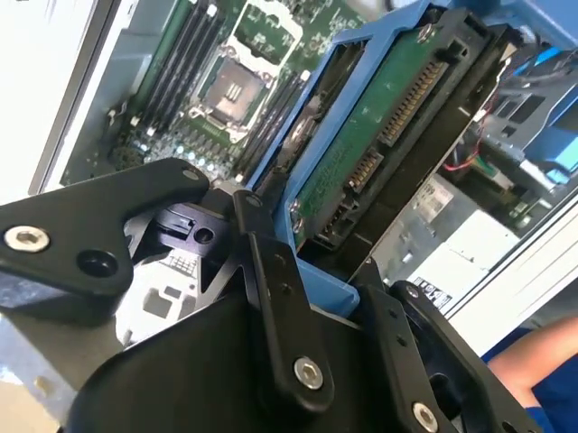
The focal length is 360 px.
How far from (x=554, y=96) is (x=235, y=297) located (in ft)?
1.183

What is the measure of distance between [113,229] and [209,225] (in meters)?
0.036

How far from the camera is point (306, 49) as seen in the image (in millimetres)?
400

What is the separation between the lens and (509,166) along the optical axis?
0.364m

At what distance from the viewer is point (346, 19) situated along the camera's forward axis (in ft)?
1.281

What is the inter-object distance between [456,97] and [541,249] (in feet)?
1.085

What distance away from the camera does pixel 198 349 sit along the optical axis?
0.068m

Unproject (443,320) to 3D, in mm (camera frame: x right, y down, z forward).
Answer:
(49, 33, 111)

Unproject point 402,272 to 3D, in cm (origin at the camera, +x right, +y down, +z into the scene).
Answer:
(12.1, 6.1, 37.6)

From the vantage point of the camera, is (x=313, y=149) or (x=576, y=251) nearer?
(x=313, y=149)

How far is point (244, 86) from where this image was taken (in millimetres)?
414

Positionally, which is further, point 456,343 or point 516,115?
point 516,115

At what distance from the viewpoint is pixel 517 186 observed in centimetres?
36.7

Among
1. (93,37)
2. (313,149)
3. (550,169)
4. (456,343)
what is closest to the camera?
(456,343)

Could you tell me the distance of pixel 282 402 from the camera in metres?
0.060

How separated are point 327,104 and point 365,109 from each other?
0.123 ft

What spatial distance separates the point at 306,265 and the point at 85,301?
0.200 ft

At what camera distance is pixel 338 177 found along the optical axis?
0.392 ft

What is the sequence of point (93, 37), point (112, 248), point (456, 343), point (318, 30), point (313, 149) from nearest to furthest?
point (112, 248) < point (456, 343) < point (313, 149) < point (93, 37) < point (318, 30)

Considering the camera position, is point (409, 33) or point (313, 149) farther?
point (313, 149)

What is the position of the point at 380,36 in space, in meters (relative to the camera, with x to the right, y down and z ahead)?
(0.034, -0.066, 0.131)

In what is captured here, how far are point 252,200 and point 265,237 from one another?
2.7cm

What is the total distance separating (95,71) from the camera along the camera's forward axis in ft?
0.899
